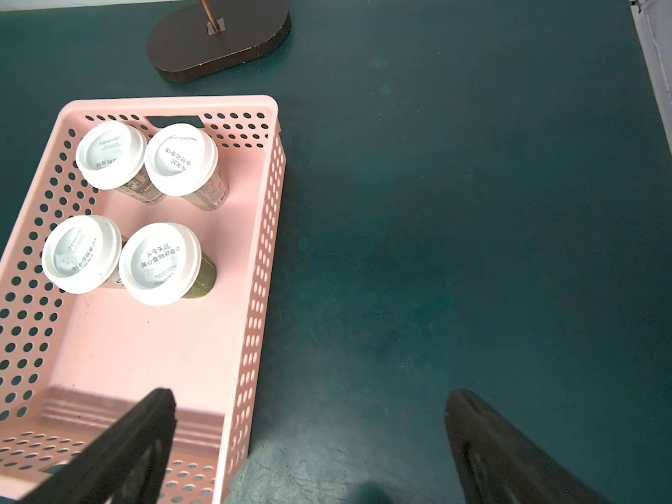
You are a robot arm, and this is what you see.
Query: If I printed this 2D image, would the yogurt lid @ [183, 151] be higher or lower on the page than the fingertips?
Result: The yogurt lid @ [183, 151] is higher in the 2D image.
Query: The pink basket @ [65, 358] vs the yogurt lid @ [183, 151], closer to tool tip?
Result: The closer one is the yogurt lid.
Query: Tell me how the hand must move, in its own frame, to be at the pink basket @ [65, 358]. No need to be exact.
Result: The hand-frame displacement from the fingertips to the pink basket @ [65, 358] is 0.27 m left, 0.16 m down and 0.17 m forward.
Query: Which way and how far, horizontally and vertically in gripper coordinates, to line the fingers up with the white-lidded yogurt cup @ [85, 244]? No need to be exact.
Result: It's 0.22 m left and 0.04 m down in the gripper's frame.
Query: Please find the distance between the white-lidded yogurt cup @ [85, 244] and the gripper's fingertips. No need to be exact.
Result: It's 0.29 m.
